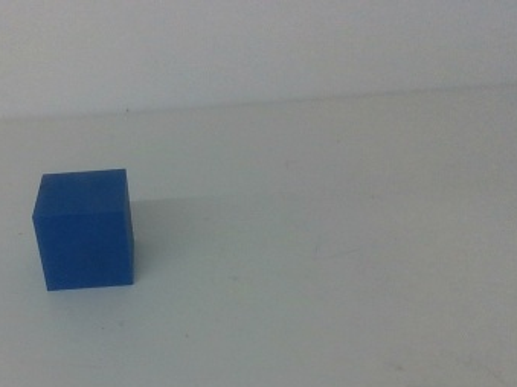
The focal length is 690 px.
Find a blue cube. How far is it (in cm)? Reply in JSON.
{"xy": [81, 214], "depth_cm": 36.7}
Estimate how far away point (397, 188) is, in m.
0.47
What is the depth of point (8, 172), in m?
0.54
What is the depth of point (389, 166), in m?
0.50
